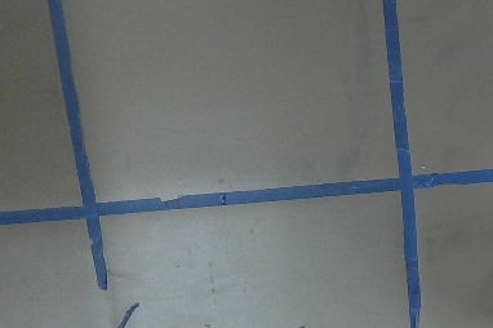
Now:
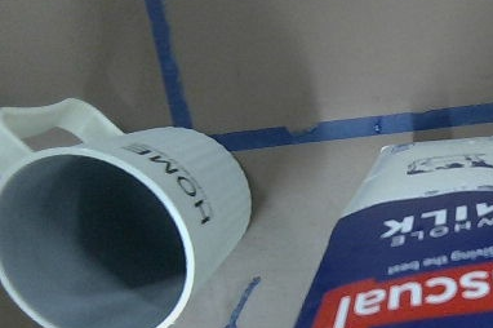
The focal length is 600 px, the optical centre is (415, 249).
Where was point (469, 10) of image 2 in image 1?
[282, 126]
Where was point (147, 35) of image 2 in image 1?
[65, 134]
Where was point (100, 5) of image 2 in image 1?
[34, 114]
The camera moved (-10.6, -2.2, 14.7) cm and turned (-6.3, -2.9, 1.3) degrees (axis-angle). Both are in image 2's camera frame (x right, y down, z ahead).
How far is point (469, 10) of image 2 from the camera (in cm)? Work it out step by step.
Match in image 1: (282, 126)
Lens distortion: small
Corrected for the turn = (282, 126) rotated by (6.3, 2.9, -1.3) degrees = (307, 60)
Shift in x = 307 - 469 = -162 px
Pixels from centre = 307 - 415 = -108 px
Depth = (focal length * move right - pixels from centre * move ahead) / shift = (600 * (-10.6) - (-108) * 14.7) / (-162) = (-6360 - (-1587.6)) / (-162) = -4772.4 / (-162) = 29.5 cm
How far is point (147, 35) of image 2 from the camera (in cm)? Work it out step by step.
Match in image 1: (65, 134)
Lens distortion: small
Corrected for the turn = (65, 134) rotated by (6.3, 2.9, -1.3) degrees = (93, 76)
Shift in x = 93 - 147 = -54 px
Pixels from centre = 93 - 415 = -322 px
Depth = (focal length * move right - pixels from centre * move ahead) / shift = (600 * (-10.6) - (-322) * 14.7) / (-54) = (-6360 - (-4733.4)) / (-54) = -1626.6 / (-54) = 30.1 cm
